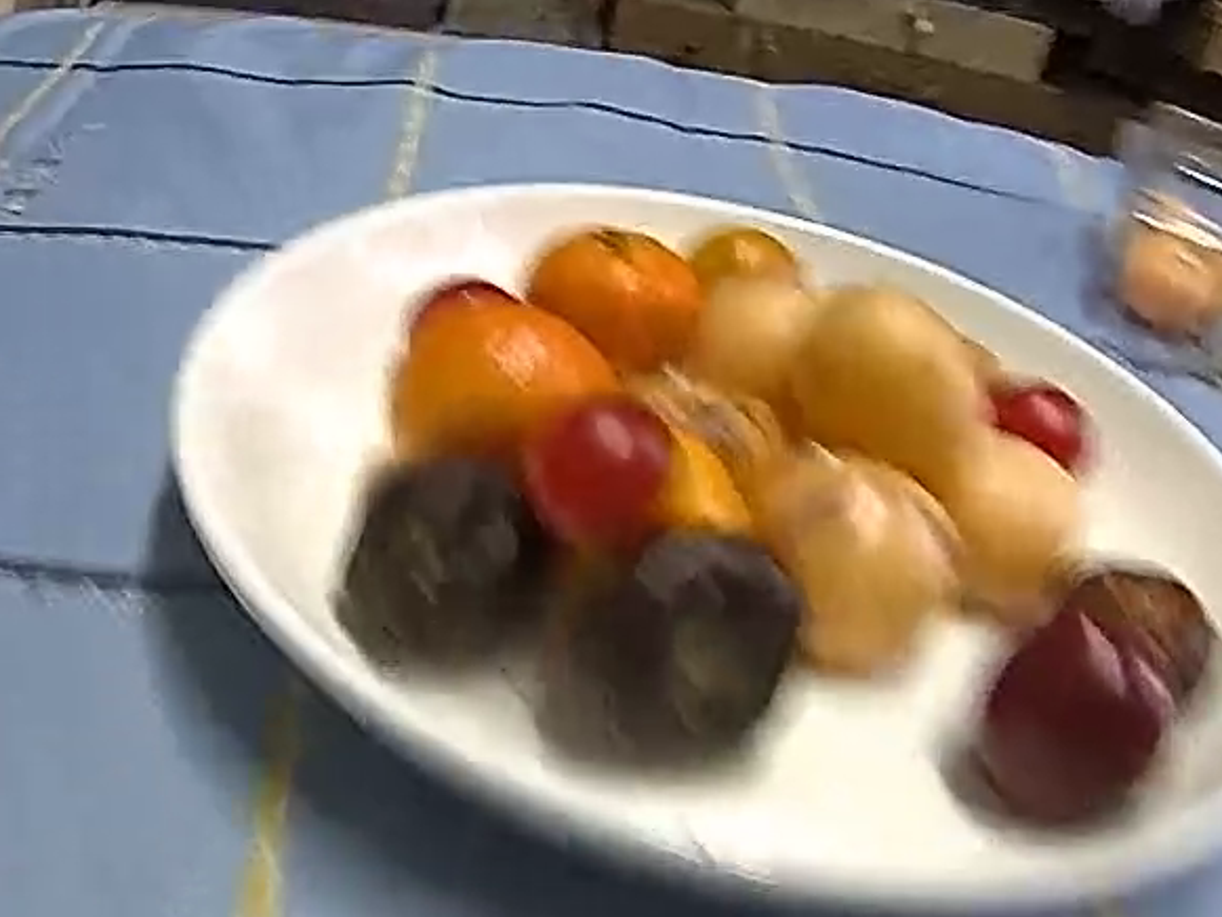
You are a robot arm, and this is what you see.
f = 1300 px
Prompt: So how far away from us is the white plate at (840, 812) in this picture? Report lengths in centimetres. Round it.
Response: around 23 centimetres

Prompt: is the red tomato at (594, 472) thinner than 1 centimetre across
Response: no

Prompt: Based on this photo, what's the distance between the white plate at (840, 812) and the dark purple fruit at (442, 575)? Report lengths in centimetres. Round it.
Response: around 8 centimetres

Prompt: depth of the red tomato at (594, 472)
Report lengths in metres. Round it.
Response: around 0.21 metres

